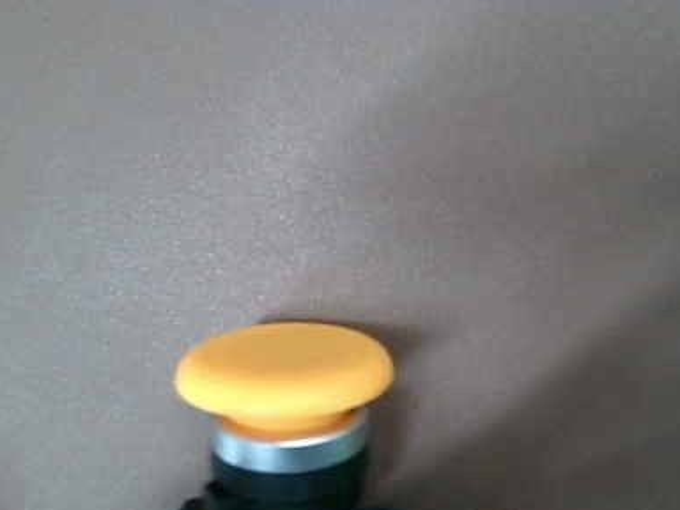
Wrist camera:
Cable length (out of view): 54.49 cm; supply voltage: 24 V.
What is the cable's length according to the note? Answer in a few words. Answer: 54.49 cm
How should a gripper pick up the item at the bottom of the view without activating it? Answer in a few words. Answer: Grip its sides; don't press the cap.
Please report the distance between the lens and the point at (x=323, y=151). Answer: Approximately 14.4 cm.
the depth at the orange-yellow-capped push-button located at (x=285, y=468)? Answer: Roughly 12.1 cm.
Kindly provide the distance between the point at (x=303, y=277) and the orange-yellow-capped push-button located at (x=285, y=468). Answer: Looks like 4.3 cm.
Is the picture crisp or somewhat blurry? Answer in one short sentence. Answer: The picture is somewhat soft and blurry.
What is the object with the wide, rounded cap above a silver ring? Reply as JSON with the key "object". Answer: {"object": "mushroom-head push-button"}
